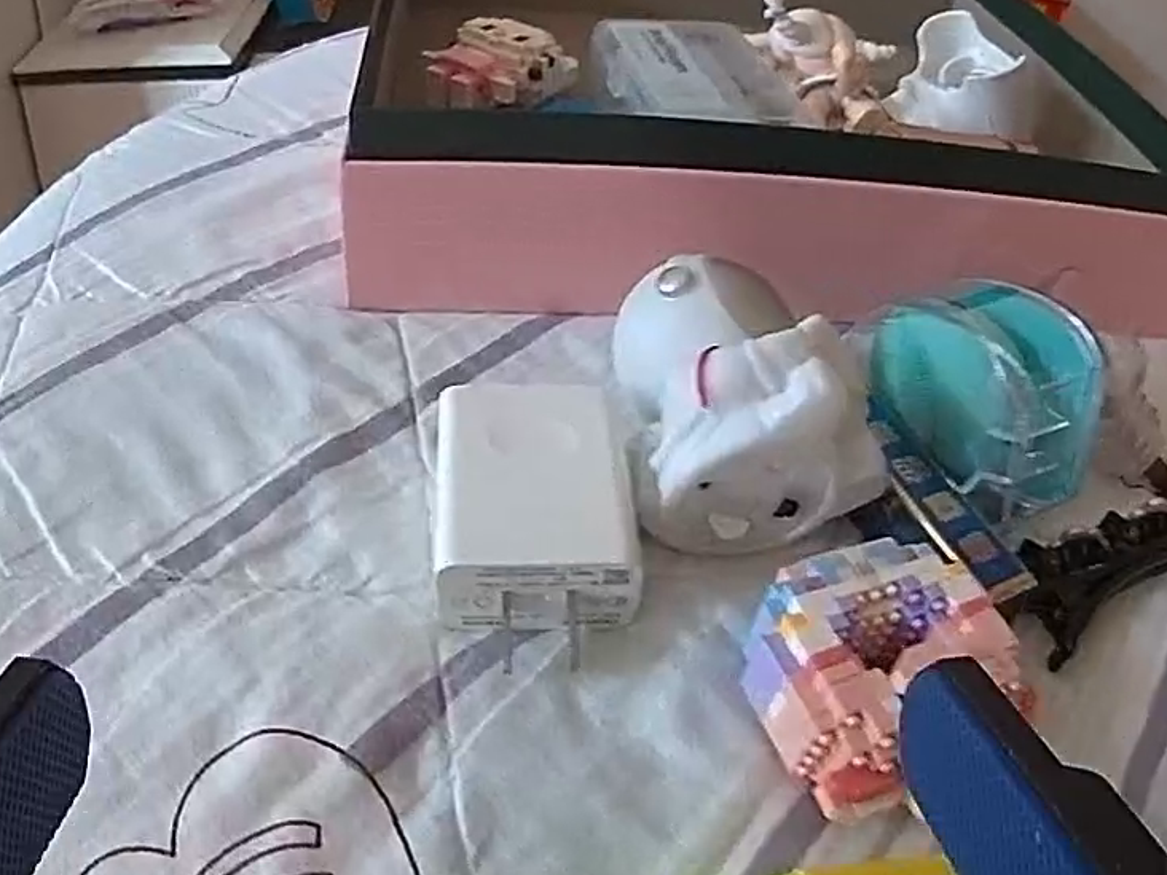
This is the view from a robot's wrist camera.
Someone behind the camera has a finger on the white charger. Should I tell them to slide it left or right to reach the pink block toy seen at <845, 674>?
Right.

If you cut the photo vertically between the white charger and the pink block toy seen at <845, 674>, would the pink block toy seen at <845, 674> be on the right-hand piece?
Yes.

